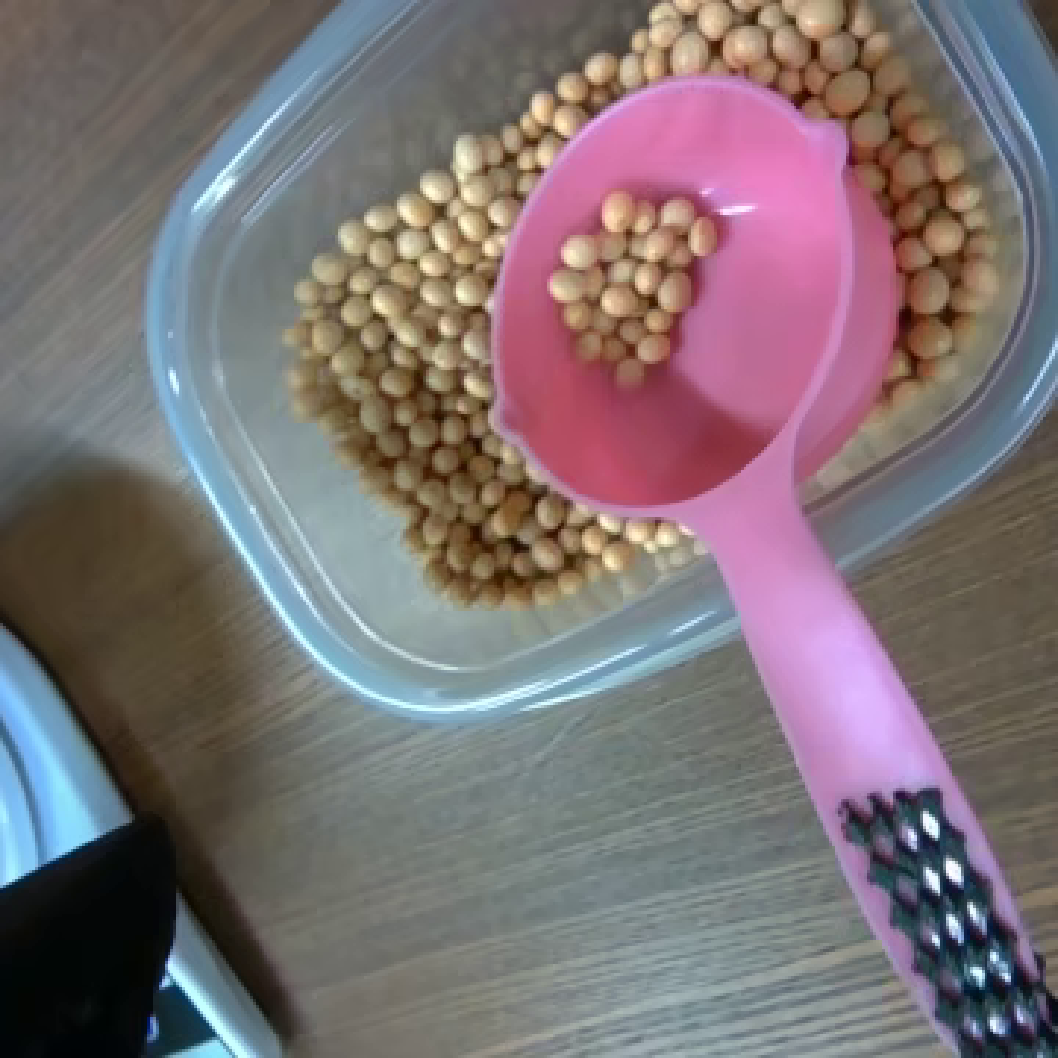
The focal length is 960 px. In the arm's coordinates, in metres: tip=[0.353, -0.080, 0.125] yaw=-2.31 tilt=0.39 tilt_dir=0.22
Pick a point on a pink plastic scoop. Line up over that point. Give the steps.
Pink plastic scoop: at (689, 451)
Where the gripper would land: (748, 690)
Error right in the picture: about -0.021 m
Error up in the picture: about 0.030 m
Picture right, in the arm's axes = (cos(yaw), sin(yaw)) = (cos(-2.31), sin(-2.31)) = (-0.674, -0.739)
Picture up, in the arm's axes = (-sin(yaw), cos(yaw)) = (0.739, -0.674)
Move = error right * picture right + error up * picture up = -0.021 * (-0.674, -0.739) + 0.030 * (0.739, -0.674) = (0.036, -0.005) m
New position = tip + move = (0.353, -0.080) + (0.036, -0.005) = (0.389, -0.085) m
Length of the move = sqrt(0.036^2 + (-0.005)^2) = 0.036 m
Lined up to begin with (within 0.02 m)? 0.036 >= 0.02, so no
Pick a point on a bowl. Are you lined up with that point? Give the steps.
Bowl: at (415, 72)
Where the gripper would land: (748, 690)
Error right in the picture: about -0.067 m
Error up in the picture: about 0.097 m
Picture right, in the arm's axes = (cos(yaw), sin(yaw)) = (cos(-2.31), sin(-2.31)) = (-0.674, -0.739)
Picture up, in the arm's axes = (-sin(yaw), cos(yaw)) = (0.739, -0.674)
Move = error right * picture right + error up * picture up = -0.067 * (-0.674, -0.739) + 0.097 * (0.739, -0.674) = (0.117, -0.016) m
New position = tip + move = (0.353, -0.080) + (0.117, -0.016) = (0.470, -0.096) m
Length of the move = sqrt(0.117^2 + (-0.016)^2) = 0.118 m
Lined up (within 0.02 m)? 0.118 >= 0.02, so no
